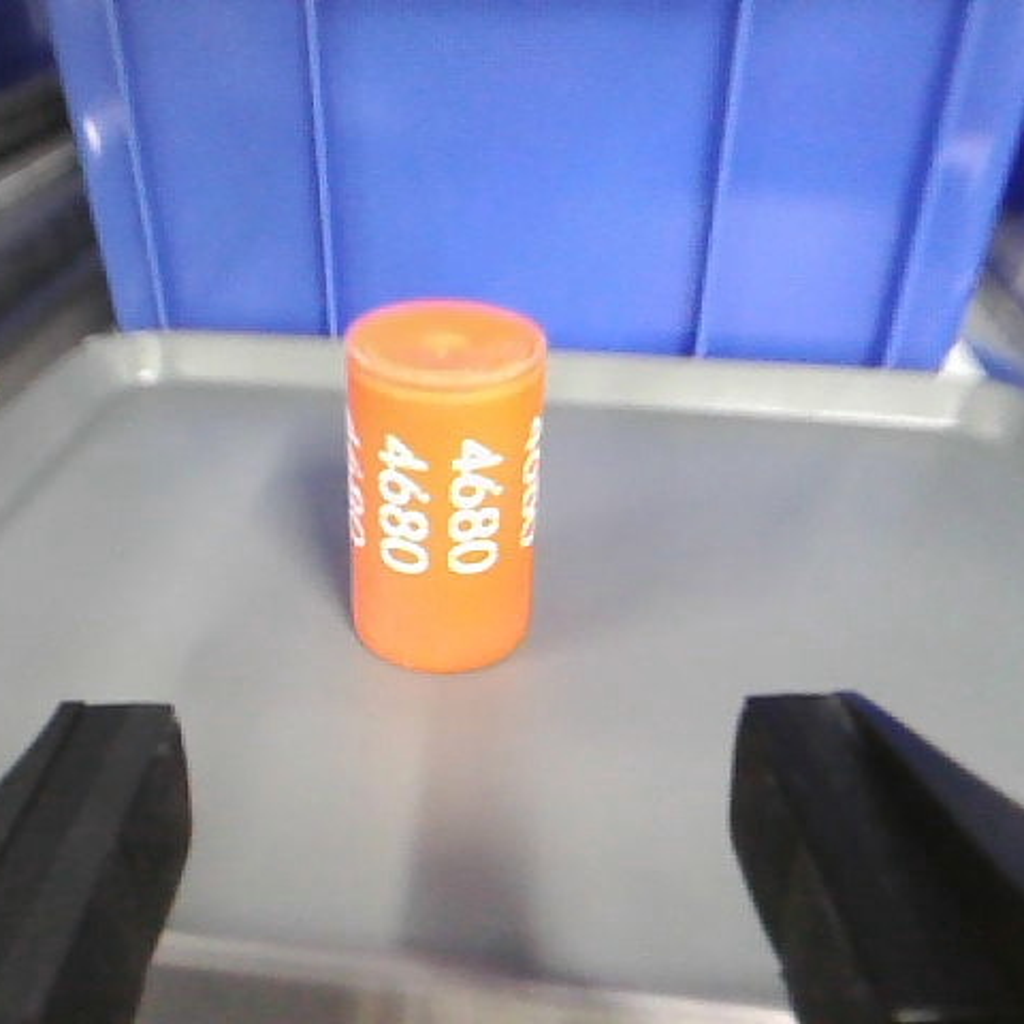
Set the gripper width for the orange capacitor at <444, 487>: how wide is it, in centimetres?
4.5
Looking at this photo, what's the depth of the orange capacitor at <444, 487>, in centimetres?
23.4
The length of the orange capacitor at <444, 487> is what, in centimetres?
9.1
